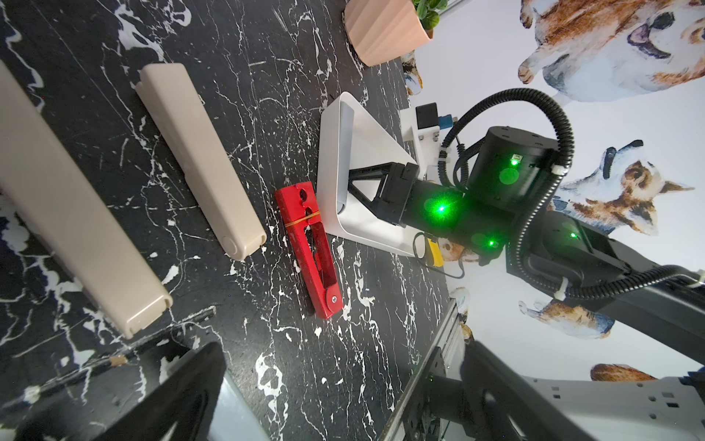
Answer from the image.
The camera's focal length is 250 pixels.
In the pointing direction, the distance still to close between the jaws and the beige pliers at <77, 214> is 0.050 m.
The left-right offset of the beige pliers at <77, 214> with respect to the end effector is 0.137 m to the left.
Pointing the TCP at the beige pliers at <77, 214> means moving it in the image up.
